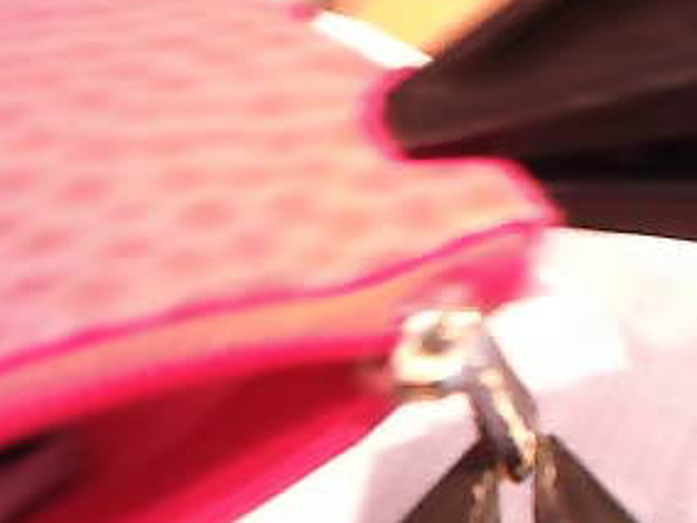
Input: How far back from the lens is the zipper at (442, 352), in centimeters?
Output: Roughly 11 centimeters.
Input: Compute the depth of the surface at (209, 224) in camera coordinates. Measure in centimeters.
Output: Roughly 10 centimeters from the viewpoint.
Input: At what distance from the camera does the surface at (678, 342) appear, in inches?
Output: Depth: 11 inches.
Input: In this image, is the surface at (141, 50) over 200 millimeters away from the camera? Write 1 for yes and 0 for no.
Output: 0
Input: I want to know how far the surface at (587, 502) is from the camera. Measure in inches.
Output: Approximately 4 inches.
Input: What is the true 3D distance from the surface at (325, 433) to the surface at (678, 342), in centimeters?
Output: About 19 centimeters apart.
